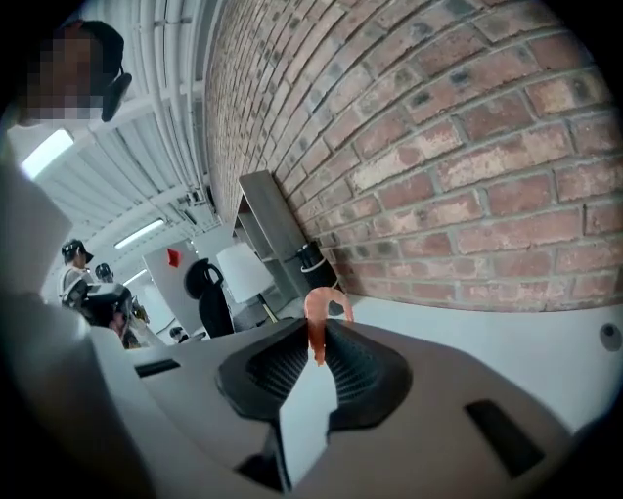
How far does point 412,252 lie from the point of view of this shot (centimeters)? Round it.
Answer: Looks like 28 cm.
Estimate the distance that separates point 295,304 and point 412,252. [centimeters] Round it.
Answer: They're about 57 cm apart.
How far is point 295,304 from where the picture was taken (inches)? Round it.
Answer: 27 in from the camera.
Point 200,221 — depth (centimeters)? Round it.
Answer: 351 cm or so.
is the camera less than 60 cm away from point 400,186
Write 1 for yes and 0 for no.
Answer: 1
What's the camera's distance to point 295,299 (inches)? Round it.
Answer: Depth: 29 in.
